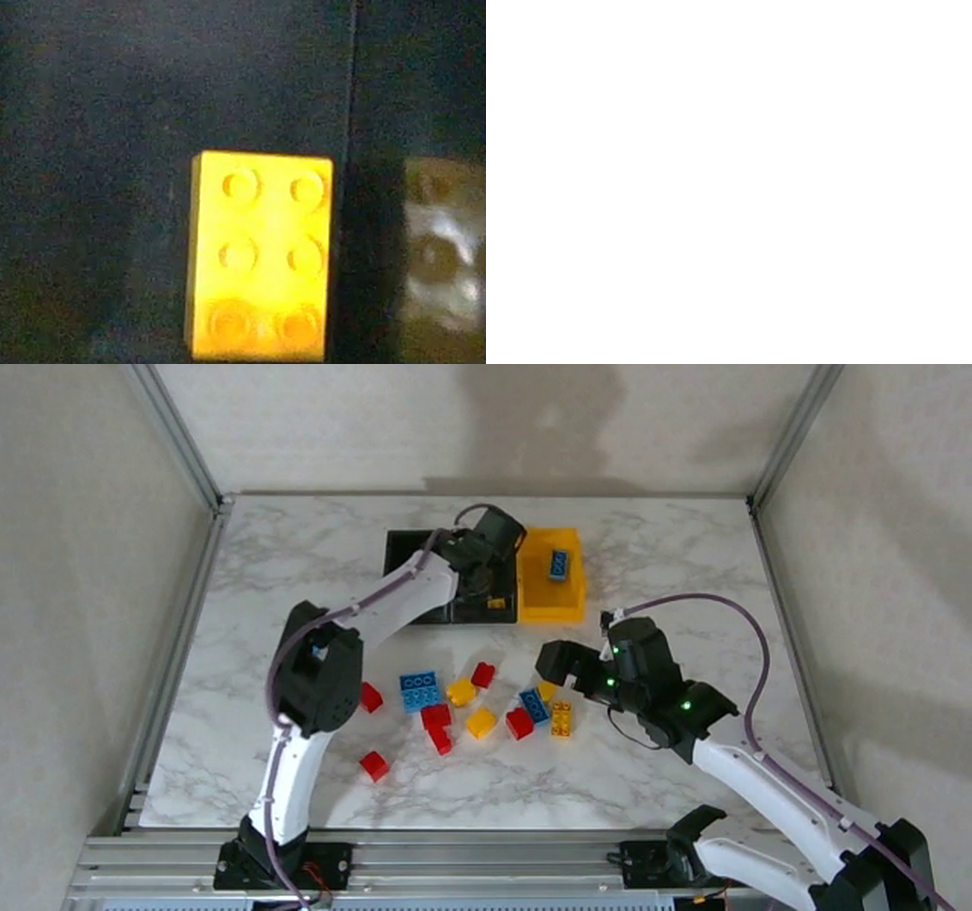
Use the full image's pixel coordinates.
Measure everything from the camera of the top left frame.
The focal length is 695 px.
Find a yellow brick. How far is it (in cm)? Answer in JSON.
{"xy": [260, 257], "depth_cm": 16.4}
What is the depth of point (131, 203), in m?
0.178
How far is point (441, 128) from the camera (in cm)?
13.8
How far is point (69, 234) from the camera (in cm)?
17.5
